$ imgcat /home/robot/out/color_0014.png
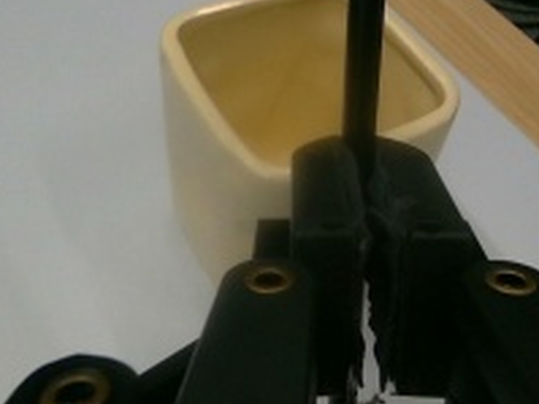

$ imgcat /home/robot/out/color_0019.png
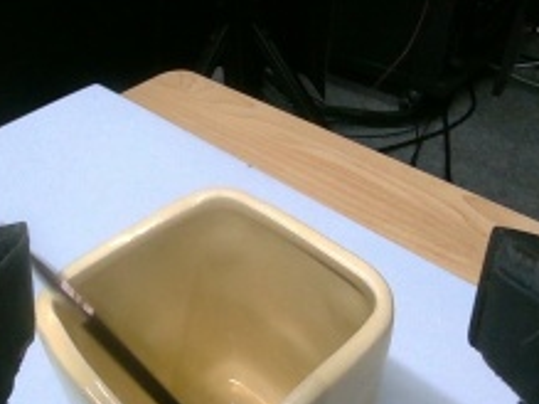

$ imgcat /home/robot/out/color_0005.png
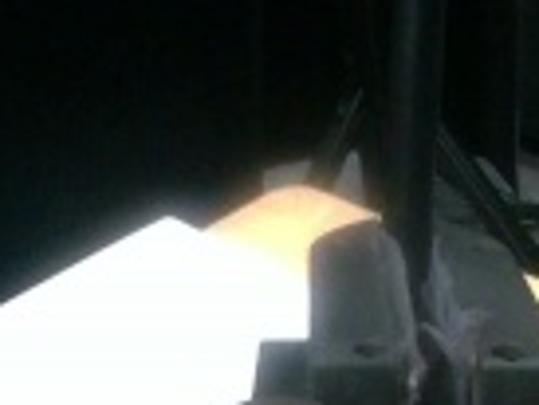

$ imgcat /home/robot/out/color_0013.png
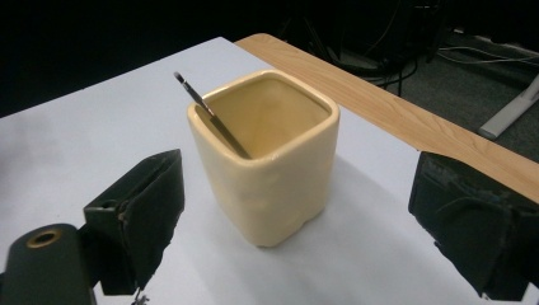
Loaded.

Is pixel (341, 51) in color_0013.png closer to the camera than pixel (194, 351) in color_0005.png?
no
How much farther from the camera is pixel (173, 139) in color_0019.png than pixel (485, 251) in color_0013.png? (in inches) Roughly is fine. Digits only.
14
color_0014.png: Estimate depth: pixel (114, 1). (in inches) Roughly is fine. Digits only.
15
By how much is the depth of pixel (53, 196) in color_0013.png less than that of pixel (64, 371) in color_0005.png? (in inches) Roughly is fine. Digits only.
5
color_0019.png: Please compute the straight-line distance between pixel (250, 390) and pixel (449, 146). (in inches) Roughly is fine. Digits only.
55
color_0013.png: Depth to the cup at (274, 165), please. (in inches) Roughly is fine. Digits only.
6
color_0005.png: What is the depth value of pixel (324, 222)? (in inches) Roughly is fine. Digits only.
21
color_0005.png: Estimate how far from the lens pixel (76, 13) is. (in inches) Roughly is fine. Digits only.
33
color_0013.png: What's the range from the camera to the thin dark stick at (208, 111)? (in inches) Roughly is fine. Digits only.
8
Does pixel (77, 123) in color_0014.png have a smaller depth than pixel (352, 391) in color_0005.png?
no
